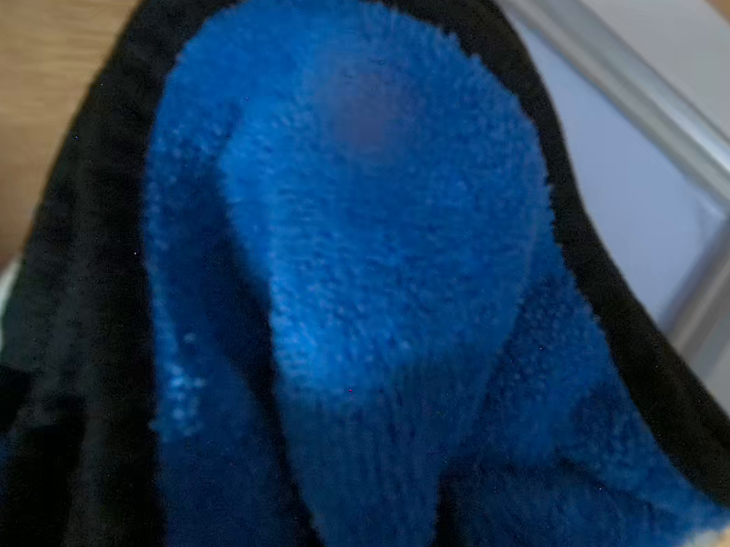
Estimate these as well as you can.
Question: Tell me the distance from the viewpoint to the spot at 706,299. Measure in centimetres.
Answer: It's roughly 12 cm from the lens.

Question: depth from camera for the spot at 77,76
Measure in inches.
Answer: 4 in or so.

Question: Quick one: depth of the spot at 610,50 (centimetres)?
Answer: Maybe 11 cm.

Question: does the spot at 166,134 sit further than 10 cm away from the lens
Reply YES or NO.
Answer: NO

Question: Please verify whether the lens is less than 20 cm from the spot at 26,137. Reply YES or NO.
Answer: YES

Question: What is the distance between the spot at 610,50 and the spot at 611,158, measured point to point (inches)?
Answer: Estimated: 1 in.

